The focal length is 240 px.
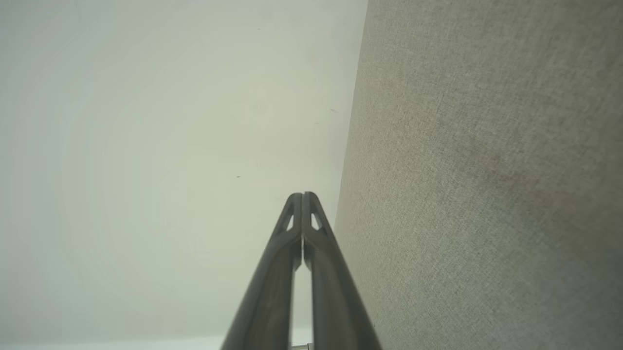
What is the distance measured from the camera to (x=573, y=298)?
0.10m

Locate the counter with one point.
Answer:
[486, 194]

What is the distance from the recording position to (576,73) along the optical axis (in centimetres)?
10.1

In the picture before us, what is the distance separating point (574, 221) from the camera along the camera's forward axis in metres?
0.10

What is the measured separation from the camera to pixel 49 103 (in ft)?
1.30
